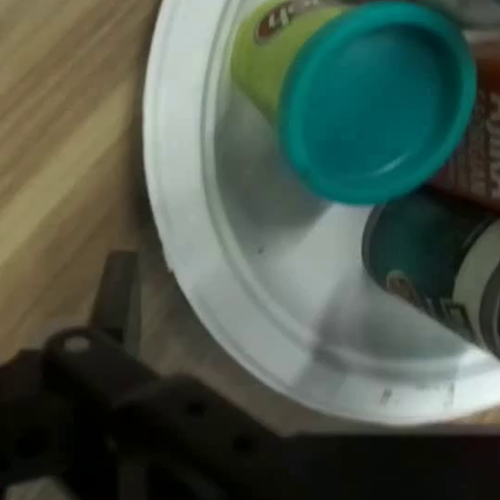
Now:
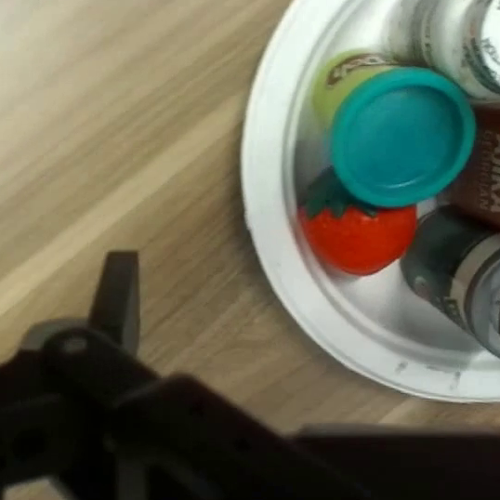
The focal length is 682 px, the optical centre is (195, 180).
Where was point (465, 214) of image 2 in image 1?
[450, 197]
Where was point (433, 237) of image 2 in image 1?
[410, 234]
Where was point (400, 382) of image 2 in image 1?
[387, 417]
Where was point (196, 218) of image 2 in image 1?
[95, 263]
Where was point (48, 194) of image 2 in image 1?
out of view
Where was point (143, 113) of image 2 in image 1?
out of view
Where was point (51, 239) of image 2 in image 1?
out of view
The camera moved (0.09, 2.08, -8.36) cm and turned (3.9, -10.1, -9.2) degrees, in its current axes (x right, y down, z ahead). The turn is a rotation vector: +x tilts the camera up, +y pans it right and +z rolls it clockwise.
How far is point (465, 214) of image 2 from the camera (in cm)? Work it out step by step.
Match in image 1: (450, 197)
Lens distortion: small
Corrected for the turn = (450, 197) rotated by (-3.9, 10.1, 9.2) degrees = (589, 302)
Shift in x = 589 − 465 = 124 px
Pixels from centre = 589 − 195 = 394 px
Depth = (focal length × move right − pixels from centre × move ahead) ÷ shift = (682 × 0.09 − 394 × (-8.36)) ÷ 124 = (61.38 − (-3293.84)) ÷ 124 = 3355.22 ÷ 124 = 27.1 cm
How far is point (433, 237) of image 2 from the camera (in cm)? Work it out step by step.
Match in image 1: (410, 234)
Lens distortion: small
Corrected for the turn = (410, 234) rotated by (-3.9, 10.1, 9.2) degrees = (537, 334)
Shift in x = 537 − 433 = 104 px
Pixels from centre = 537 − 195 = 342 px
Depth = (focal length × move right − pixels from centre × move ahead) ÷ shift = (682 × 0.09 − 342 × (-8.36)) ÷ 104 = (61.38 − (-2859.12)) ÷ 104 = 2920.5 ÷ 104 = 28.1 cm
